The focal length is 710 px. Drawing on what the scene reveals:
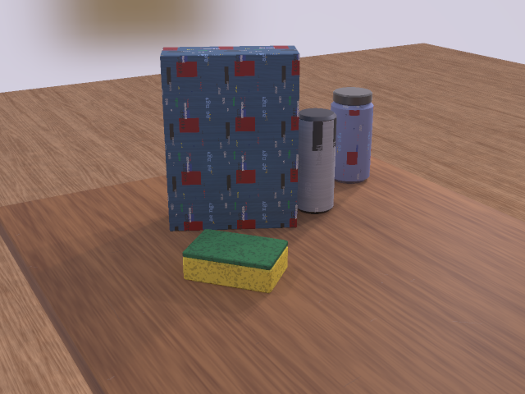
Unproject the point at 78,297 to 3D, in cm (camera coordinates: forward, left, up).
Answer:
(74.3, 19.4, -10.6)

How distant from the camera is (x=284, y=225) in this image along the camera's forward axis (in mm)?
904

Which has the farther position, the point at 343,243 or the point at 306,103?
the point at 306,103

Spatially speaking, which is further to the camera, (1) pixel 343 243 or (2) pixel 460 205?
(2) pixel 460 205

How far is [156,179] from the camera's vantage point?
1.07 m

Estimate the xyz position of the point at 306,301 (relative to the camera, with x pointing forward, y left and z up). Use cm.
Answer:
(73.4, -4.6, -10.9)

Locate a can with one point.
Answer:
(316,160)

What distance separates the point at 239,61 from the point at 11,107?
13.803 ft

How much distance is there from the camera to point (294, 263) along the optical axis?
32.02 inches

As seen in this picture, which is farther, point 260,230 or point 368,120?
point 368,120

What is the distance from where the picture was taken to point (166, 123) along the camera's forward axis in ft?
2.77

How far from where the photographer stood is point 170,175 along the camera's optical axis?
0.87 m

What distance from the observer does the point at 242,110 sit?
844mm

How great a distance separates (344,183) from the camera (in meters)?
1.05

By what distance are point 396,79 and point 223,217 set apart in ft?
15.70

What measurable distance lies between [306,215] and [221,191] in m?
0.13

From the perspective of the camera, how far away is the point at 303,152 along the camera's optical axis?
36.08 inches

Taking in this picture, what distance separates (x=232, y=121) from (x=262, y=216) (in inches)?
5.11

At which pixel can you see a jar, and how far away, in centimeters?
(353, 134), 101.8 centimeters
